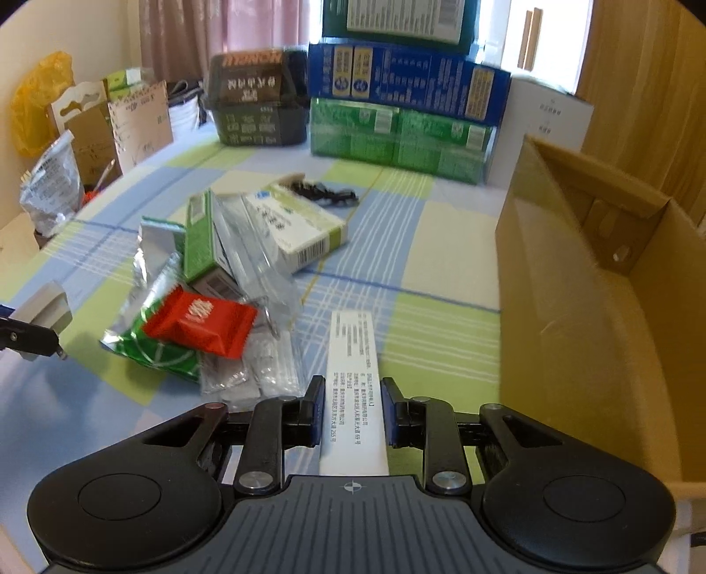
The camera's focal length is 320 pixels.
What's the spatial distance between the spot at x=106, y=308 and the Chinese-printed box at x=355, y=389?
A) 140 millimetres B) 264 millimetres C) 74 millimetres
B
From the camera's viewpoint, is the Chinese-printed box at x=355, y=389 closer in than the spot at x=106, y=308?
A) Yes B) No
A
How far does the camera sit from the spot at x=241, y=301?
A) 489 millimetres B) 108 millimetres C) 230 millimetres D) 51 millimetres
C
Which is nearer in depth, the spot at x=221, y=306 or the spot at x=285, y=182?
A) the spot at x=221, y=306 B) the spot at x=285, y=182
A
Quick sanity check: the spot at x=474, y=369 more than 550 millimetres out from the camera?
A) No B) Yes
A
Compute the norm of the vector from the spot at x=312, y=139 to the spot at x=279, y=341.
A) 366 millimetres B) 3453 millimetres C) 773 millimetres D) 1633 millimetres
A
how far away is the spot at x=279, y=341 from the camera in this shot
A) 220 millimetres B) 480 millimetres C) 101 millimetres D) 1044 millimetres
A
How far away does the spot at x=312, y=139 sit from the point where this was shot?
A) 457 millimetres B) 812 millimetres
A
